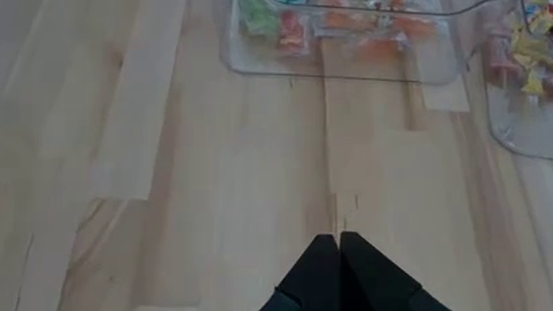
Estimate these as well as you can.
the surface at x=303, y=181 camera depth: 346mm
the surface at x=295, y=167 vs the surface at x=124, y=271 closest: the surface at x=124, y=271
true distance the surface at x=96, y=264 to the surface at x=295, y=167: 163mm
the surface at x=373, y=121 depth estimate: 385mm
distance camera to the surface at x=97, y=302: 284mm
